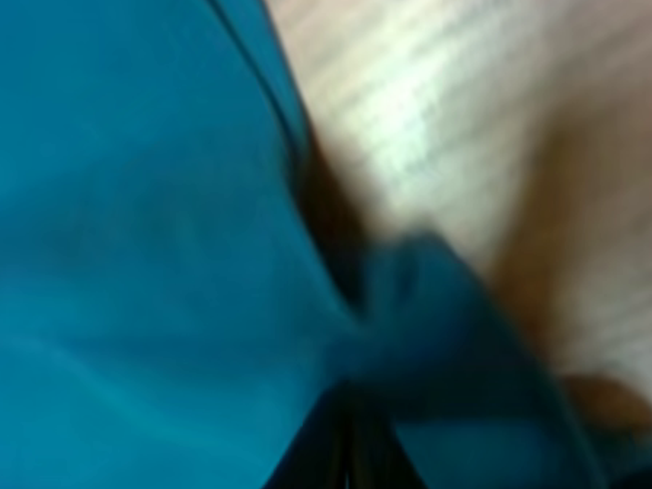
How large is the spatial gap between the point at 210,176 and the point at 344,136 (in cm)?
3.6

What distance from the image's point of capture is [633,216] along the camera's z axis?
0.088m

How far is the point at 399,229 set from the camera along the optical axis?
104 mm

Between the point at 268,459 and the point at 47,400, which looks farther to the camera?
the point at 47,400

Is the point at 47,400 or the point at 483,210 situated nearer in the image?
the point at 483,210

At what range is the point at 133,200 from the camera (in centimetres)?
12.7

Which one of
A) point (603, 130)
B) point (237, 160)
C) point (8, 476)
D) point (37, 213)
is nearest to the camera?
point (603, 130)

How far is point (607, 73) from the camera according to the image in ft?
0.275

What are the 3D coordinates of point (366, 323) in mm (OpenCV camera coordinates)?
(10, 19, 112)

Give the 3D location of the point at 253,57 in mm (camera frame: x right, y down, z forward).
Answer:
(-16, -42, 107)

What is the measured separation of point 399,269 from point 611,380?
0.050m

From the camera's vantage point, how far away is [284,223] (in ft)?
0.372

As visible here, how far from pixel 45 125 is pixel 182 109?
4.5cm

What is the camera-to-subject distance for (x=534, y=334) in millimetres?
99

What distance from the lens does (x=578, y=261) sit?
3.66 inches

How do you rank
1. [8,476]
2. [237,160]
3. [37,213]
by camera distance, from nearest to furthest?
[237,160] → [37,213] → [8,476]

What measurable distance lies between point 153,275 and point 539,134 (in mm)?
101

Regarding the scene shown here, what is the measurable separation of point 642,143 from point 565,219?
0.019m

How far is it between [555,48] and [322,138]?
5.0 centimetres

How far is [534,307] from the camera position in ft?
0.322

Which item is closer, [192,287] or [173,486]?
[192,287]

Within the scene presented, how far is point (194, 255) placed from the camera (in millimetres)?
124

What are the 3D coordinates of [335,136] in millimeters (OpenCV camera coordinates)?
(2, -24, 104)
